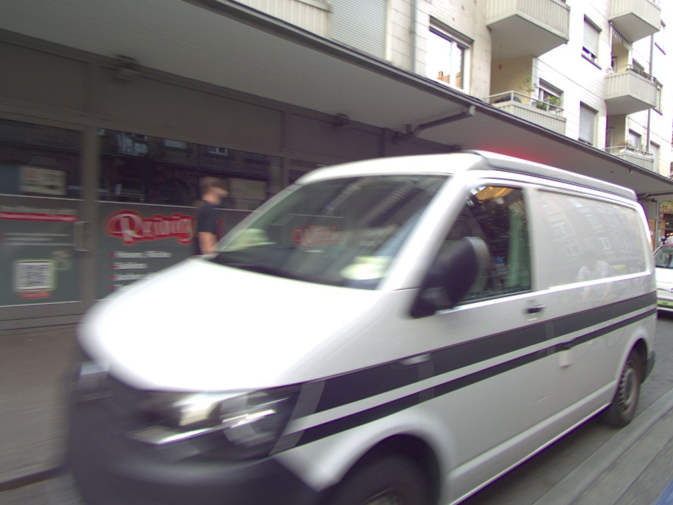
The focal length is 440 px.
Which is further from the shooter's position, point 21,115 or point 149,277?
point 21,115

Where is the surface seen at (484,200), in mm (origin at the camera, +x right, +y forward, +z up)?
(815, 2399, 275)

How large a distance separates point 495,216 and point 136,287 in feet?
6.30

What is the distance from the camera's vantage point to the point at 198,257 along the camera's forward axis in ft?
9.43

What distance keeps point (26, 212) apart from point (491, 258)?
5.35m

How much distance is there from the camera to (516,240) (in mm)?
2554

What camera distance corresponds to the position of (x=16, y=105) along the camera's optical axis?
5.17 meters

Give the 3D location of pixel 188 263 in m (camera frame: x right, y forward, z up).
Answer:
(-0.86, 2.58, -0.06)

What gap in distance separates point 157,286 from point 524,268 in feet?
6.66

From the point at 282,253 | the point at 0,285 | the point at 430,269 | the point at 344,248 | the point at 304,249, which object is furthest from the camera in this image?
the point at 0,285

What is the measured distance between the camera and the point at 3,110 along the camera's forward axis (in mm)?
5106

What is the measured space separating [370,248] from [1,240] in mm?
5089

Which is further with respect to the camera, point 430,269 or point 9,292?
point 9,292

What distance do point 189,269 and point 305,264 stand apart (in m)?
0.71

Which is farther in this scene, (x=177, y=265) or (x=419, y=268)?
(x=419, y=268)

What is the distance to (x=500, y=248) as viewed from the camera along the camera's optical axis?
2458 millimetres

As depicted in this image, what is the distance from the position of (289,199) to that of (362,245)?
1.04 metres

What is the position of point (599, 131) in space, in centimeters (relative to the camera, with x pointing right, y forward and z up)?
(936, 1548, 415)

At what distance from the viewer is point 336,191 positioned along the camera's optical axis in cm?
338

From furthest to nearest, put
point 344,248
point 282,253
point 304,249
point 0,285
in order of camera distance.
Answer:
point 0,285
point 282,253
point 304,249
point 344,248

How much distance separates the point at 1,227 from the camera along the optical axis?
5.17m

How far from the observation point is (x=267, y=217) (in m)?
3.07

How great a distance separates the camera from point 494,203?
92.5 inches
